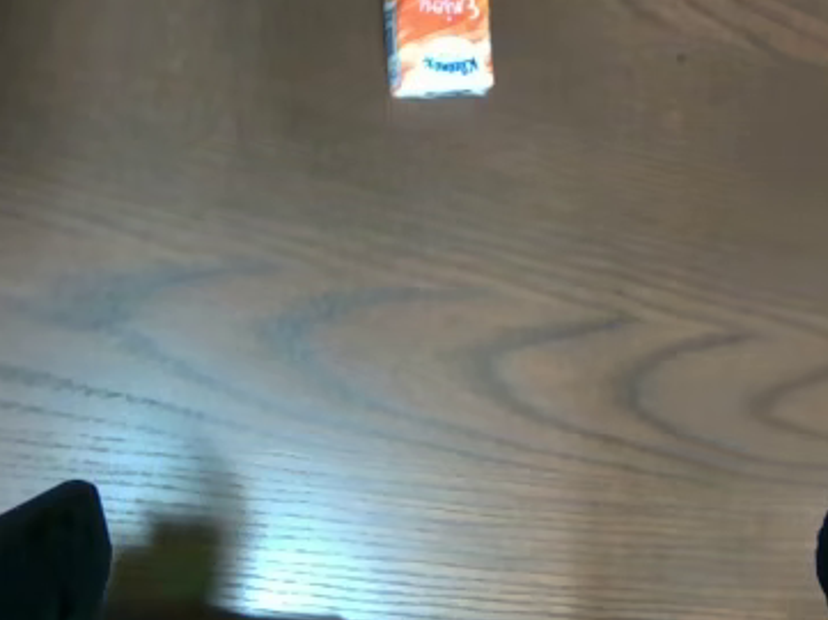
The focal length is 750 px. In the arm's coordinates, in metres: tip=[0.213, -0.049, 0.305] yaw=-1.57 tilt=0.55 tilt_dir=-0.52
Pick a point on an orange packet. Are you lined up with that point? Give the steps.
Orange packet: at (439, 31)
Spot straight below the gripper: (286, 328)
Offset right in the image ≈ 0.073 m
Offset up in the image ≈ 0.157 m
Image right, in the arm's axes = (cos(yaw), sin(yaw)) = (cos(-1.57), sin(-1.57)) = (0.001, -1.000)
Image up, in the arm's axes = (-sin(yaw), cos(yaw)) = (1.000, 0.001)
Move = offset right * image right + offset up * image up = 0.073 * (0.001, -1.000) + 0.157 * (1.000, 0.001) = (0.157, -0.073) m
Goal = tip + move = (0.213, -0.049) + (0.157, -0.073) = (0.370, -0.122) m
Length of the move = sqrt(0.157^2 + (-0.073)^2) = 0.173 m
Lined up (within 0.02 m)? 0.173 >= 0.02, so no
